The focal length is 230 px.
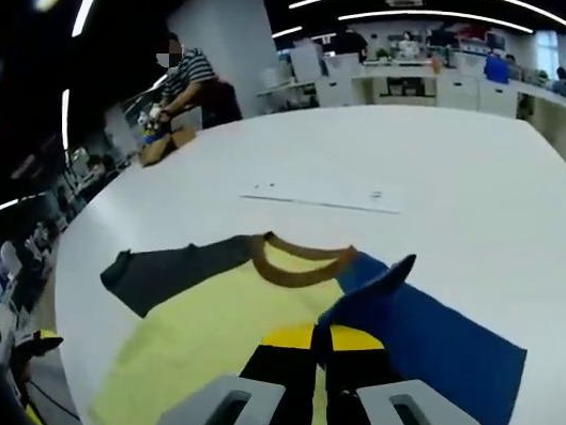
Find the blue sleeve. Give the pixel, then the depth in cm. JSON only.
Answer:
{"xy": [391, 313], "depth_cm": 17.6}

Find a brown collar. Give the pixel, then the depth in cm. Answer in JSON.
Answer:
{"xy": [299, 264], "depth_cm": 25.7}

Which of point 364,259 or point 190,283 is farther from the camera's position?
point 190,283

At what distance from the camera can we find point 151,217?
52.3 cm

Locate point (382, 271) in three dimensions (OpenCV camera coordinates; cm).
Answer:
(10.2, 6.2, 21.4)

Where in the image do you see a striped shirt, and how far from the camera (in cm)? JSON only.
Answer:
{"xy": [190, 77], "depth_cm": 119.7}

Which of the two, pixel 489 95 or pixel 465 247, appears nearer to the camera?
pixel 465 247

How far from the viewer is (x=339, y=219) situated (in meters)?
0.307

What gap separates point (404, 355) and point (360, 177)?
30.1cm

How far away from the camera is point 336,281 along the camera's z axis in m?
0.223

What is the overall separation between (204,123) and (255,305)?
1403mm

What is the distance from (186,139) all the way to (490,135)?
132.5 centimetres

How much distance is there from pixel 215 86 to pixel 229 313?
4.929 feet

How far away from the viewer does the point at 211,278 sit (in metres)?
0.289

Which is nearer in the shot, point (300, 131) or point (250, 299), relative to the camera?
point (250, 299)

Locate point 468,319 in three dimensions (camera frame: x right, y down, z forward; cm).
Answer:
(16.5, 9.9, 13.9)

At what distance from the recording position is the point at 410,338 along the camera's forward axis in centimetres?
15.0

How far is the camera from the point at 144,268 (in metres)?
0.361

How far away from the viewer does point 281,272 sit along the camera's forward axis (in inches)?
10.18

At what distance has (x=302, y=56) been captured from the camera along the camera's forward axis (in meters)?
1.876
